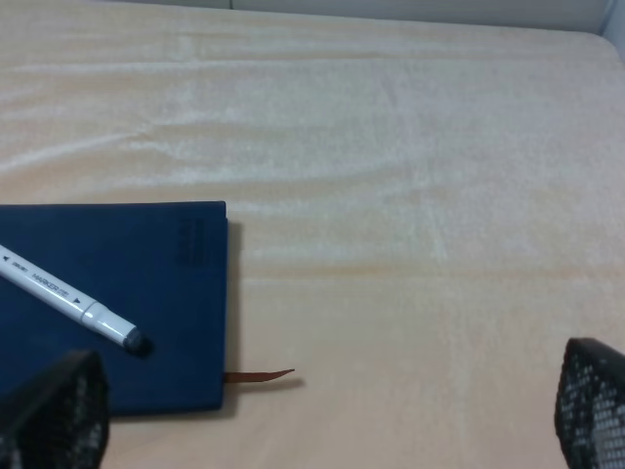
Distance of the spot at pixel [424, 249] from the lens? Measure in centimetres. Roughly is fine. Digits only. 45
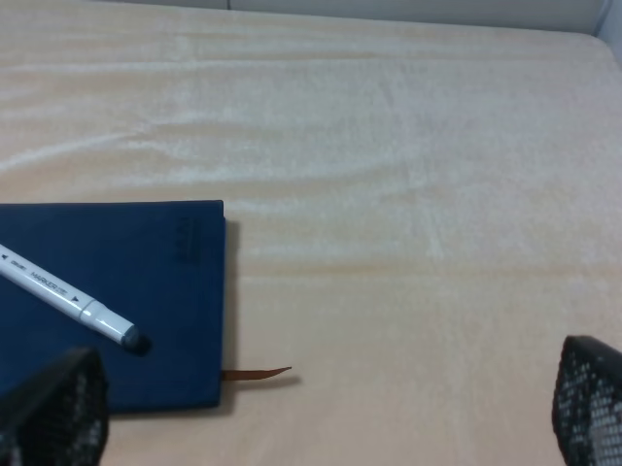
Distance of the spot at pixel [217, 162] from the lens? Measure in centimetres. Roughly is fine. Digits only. 49
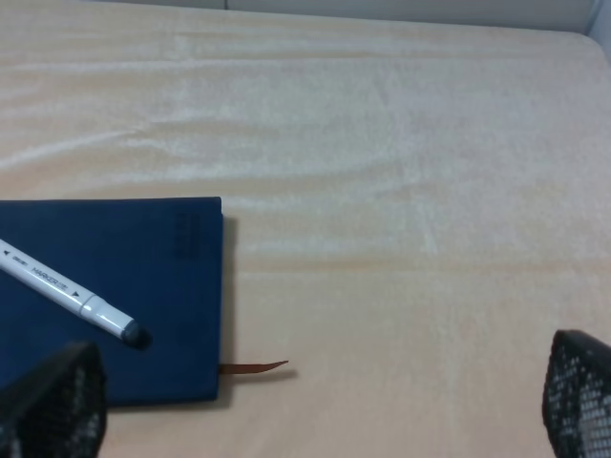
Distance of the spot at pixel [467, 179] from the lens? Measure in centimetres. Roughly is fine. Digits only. 50
